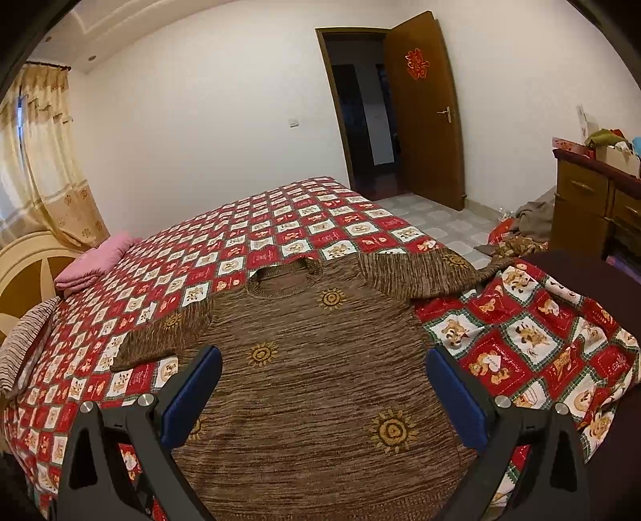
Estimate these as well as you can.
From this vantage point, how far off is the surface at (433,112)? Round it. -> 6 ft.
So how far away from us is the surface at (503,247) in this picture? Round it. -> 4 ft.
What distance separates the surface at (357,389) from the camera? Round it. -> 1 ft.
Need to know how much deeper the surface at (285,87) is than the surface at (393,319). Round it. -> 5 ft.
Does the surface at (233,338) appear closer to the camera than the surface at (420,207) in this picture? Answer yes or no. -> Yes.
